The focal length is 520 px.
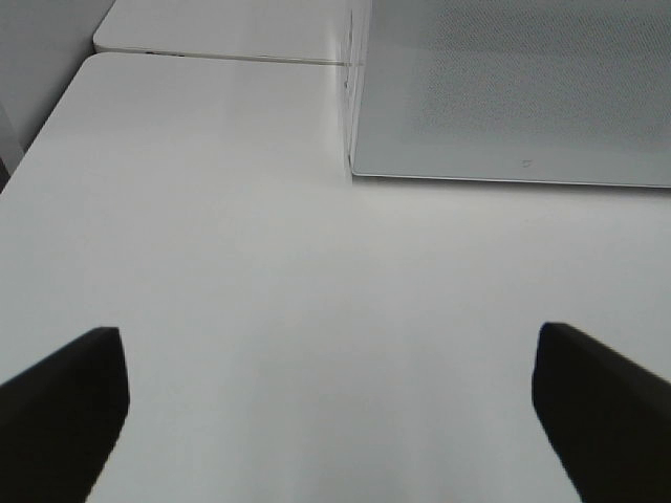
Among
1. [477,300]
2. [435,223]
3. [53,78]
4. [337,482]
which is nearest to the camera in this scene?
[337,482]

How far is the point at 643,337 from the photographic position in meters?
0.412

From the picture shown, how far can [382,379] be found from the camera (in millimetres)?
381

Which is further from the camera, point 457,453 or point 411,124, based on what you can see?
point 411,124

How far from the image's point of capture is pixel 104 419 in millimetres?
109

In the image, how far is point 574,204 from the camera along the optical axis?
50.9 centimetres

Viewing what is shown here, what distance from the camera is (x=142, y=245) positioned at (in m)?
0.461

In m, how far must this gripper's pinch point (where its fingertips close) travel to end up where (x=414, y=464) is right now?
0.258

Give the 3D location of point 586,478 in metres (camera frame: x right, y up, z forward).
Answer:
(0.049, -0.049, 0.102)

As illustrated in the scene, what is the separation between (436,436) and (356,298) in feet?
0.404

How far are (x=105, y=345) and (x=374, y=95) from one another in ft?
1.219

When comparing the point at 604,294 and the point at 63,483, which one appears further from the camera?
the point at 604,294

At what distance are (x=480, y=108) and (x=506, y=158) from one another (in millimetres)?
66

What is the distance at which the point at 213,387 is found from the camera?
0.373 m

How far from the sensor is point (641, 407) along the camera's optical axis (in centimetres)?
8.5

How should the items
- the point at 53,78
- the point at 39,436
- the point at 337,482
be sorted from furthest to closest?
the point at 53,78 → the point at 337,482 → the point at 39,436

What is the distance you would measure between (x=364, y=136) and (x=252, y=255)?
0.489ft

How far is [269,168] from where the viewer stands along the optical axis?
1.759 ft

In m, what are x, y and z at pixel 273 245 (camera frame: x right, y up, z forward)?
(-0.054, -0.015, 0.465)

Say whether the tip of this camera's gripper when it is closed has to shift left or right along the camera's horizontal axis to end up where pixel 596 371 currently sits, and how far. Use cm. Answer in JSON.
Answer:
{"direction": "right", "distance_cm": 4.9}

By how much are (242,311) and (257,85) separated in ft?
1.086

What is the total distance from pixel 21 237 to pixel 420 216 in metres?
0.362

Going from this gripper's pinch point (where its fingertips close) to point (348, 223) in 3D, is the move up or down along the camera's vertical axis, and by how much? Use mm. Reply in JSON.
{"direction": "up", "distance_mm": 36}

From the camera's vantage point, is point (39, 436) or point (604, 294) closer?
point (39, 436)

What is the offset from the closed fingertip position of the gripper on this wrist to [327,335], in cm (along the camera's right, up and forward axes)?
(-0.5, -5.2, 28.3)

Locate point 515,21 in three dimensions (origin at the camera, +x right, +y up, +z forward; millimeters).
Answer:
(138, 157, 397)

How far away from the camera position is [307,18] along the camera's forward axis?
2.492 feet
